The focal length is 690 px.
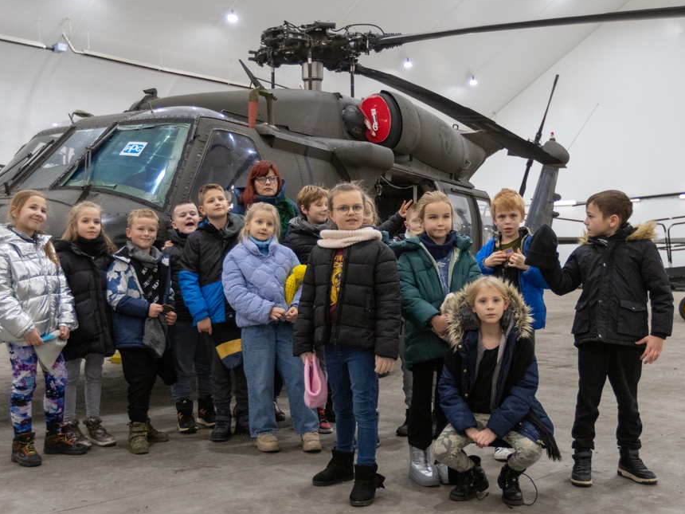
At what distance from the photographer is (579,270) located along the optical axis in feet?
11.5

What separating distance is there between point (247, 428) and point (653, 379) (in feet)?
11.7

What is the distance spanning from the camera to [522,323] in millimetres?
3009

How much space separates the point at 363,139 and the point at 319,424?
3.92m

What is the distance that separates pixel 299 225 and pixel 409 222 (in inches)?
33.5

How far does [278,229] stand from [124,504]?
5.87ft

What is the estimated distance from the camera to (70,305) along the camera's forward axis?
146 inches

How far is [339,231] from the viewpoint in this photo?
3.26 metres

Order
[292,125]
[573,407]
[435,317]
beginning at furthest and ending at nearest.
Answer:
[292,125] > [573,407] > [435,317]

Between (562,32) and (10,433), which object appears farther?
(562,32)

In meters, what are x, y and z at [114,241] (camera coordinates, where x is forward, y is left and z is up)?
(4.38, 1.44, 0.10)

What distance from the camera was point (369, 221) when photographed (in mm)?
3813

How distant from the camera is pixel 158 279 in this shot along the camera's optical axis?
412 centimetres

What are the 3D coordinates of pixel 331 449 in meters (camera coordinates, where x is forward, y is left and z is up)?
(3.81, 0.06, -1.06)

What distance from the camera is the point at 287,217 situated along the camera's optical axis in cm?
472

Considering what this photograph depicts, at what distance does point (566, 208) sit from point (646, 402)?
56.6ft

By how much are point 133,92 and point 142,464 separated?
13.1 metres

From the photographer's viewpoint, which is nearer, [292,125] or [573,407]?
[573,407]

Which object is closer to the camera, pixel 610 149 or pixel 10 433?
pixel 10 433

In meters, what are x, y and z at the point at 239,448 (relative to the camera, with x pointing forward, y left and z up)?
(3.83, 0.57, -1.06)

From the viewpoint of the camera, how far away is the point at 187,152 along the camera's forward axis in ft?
16.5

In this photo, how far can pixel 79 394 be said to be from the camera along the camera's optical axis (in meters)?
5.42

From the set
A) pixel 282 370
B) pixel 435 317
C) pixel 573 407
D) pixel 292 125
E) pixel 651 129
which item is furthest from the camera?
pixel 651 129
